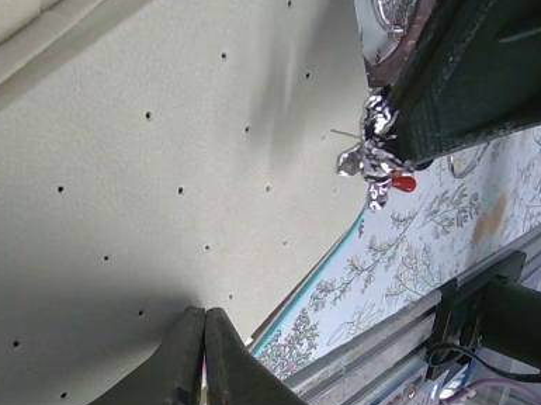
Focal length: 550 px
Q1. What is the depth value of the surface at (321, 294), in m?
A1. About 0.275 metres from the camera.

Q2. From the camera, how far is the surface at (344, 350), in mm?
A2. The surface at (344, 350) sits about 318 millimetres away.

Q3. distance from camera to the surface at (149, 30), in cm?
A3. Its depth is about 11.4 centimetres.

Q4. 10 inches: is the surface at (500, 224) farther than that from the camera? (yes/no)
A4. Yes

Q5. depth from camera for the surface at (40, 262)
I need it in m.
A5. About 0.106 metres from the camera.

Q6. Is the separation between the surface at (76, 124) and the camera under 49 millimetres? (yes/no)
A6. No

